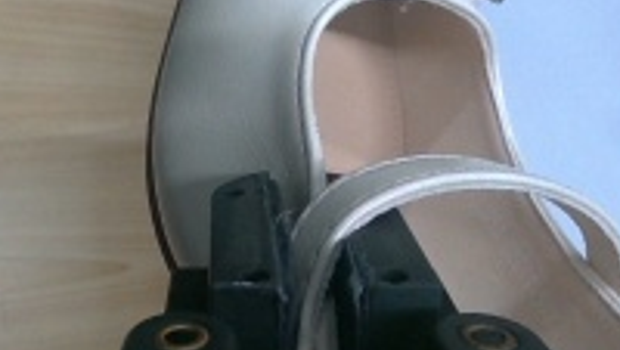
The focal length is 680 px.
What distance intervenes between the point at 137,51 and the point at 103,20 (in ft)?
0.088

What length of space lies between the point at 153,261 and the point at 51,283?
0.178 ft

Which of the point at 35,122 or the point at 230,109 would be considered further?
the point at 35,122

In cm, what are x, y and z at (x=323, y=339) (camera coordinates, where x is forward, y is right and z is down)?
(8.7, 0.2, 2.1)

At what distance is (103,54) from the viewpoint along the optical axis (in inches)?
14.99

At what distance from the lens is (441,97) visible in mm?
182

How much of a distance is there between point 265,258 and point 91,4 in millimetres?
348

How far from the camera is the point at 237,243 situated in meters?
0.089

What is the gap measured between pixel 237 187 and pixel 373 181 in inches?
0.89

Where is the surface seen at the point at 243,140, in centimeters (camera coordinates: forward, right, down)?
(12.6, -1.3, -0.6)

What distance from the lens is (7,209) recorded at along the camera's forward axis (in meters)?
0.312

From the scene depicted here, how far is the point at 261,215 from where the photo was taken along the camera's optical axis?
96 millimetres

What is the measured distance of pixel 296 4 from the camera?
0.135 metres

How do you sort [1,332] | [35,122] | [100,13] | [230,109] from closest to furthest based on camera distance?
1. [230,109]
2. [1,332]
3. [35,122]
4. [100,13]

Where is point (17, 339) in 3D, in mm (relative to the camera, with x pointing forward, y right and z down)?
(288, -133, 74)

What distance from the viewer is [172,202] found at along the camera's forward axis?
136 millimetres

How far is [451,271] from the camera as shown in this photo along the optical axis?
6.82 inches

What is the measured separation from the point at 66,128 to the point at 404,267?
0.301 metres

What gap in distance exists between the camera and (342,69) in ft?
0.587

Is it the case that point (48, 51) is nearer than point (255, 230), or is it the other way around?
point (255, 230)

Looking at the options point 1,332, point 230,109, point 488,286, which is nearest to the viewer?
point 230,109

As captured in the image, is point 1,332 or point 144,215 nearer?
point 1,332

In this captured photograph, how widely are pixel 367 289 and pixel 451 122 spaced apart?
10.9cm
